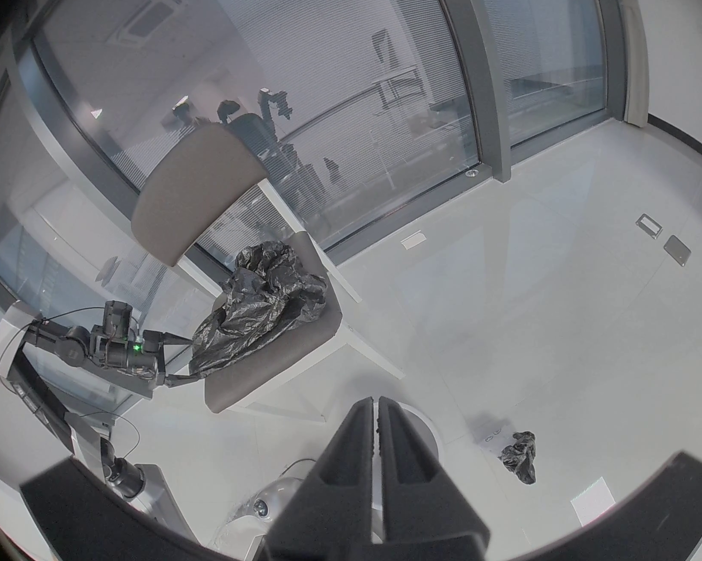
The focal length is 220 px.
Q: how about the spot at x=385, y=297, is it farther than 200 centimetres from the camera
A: no
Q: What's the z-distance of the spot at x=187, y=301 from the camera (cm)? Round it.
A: Somewhere near 112 centimetres.
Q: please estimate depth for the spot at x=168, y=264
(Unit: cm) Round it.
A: Its depth is about 54 centimetres.
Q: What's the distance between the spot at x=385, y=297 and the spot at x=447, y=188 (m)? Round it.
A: approx 0.65 metres
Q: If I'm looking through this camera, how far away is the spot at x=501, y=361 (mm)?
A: Maybe 543 millimetres.
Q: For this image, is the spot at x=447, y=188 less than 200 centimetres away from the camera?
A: yes
